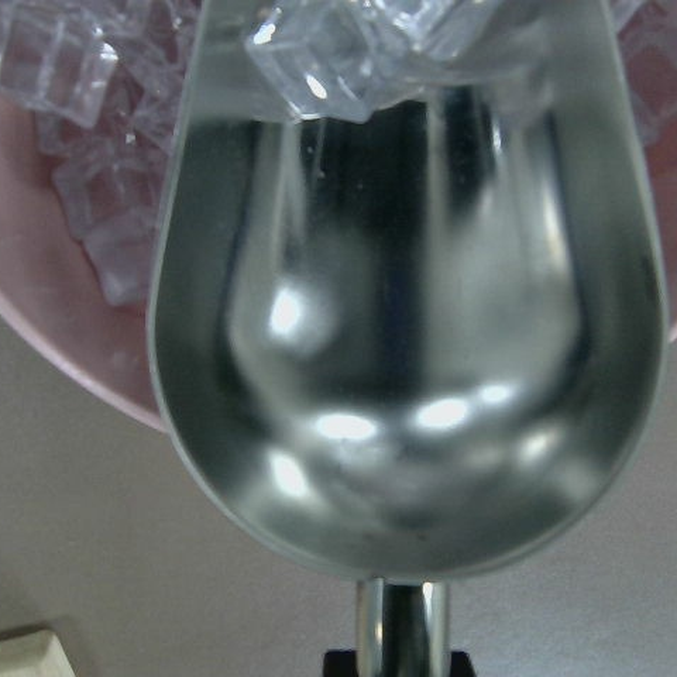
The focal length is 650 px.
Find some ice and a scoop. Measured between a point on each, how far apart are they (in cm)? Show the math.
Ice: pixel (55, 76), depth ≈ 15.4 cm
Scoop: pixel (406, 316), depth ≈ 14.0 cm
Gap across the image ≈ 10.0 cm
Depth gap = 15.4 − 14.0 = 1.4 cm
Total distance = √(gap across the image² + depth gap²) = √(10.0² + 1.4²) = 10.1 cm
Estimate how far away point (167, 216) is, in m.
0.132
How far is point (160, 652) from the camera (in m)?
0.283
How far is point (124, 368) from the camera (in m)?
0.155
